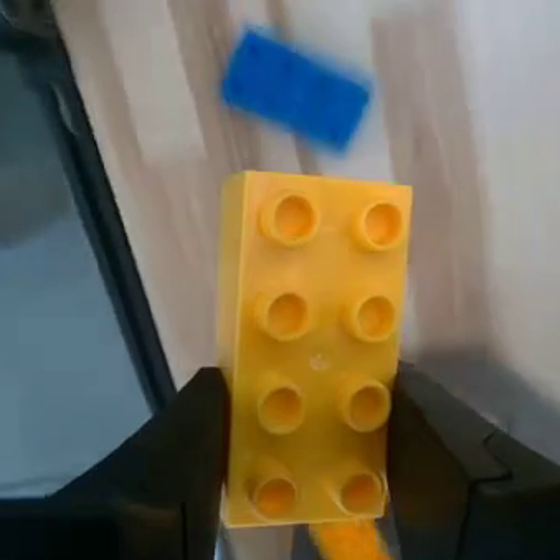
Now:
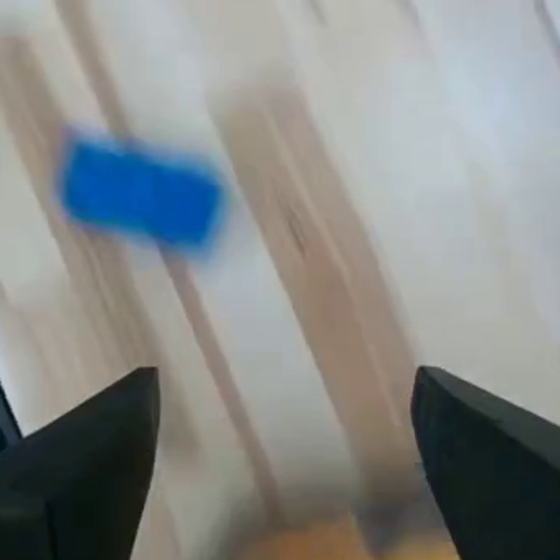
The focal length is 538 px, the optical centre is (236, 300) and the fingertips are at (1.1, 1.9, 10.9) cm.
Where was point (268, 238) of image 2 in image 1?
[393, 150]
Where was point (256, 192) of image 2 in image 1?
[394, 110]
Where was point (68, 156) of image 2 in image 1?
[234, 44]
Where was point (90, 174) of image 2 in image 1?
[252, 66]
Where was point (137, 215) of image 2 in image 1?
[286, 111]
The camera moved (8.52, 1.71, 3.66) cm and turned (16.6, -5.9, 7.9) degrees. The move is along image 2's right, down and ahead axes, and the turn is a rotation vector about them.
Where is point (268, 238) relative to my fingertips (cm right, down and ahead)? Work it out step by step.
Same point in image 1: (393, 150)
Lens distortion: small
Corrected for the turn = (393, 150) rotated by (-16.6, 5.9, -7.9) degrees = (435, 283)
Disparity in x = 435 − 268 = 167 px
Pixels from centre = 435 − 236 = 199 px
Depth = (focal length × move right − pixels from centre × move ahead) / disparity = (538 × 8.52 − 199 × 3.66) / 167 = (4583.76 − 728.34) / 167 = 3855.42 / 167 = 23.1 cm
Right of the camera = (x − centre x) × depth / focal length = (268 − 236) × 23.1 / 538 = 1.4 cm
Down from the camera = (y − centre y) × depth / focal length = (238 − 300) × 23.1 / 538 = -2.7 cm
From the fingertips = (right, down, depth) − fingertips = (1.4, -2.7, 23.1) − (1.1, 1.9, 10.9) = (0.3, -4.6, 12.2) cm
Between the fingers? no
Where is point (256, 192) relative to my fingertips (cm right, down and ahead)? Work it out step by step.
Same point in image 1: (394, 110)
Lens distortion: small
Corrected for the turn = (394, 110) rotated by (-16.6, 5.9, -7.9) degrees = (428, 247)
Disparity in x = 428 − 256 = 172 px
Pixels from centre = 428 − 236 = 192 px
Depth = (focal length × move right − pixels from centre × move ahead) / disparity = (538 × 8.52 − 192 × 3.66) / 172 = (4583.76 − 702.72) / 172 = 3881.04 / 172 = 22.6 cm
Right of the camera = (x − centre x) × depth / focal length = (256 − 236) × 22.6 / 538 = 0.8 cm
Down from the camera = (y − centre y) × depth / focal length = (192 − 300) × 22.6 / 538 = -4.5 cm
From the fingertips = (right, down, depth) − fingertips = (0.8, -4.5, 22.6) − (1.1, 1.9, 10.9) = (-0.3, -6.4, 11.7) cm
Between the fingers? no
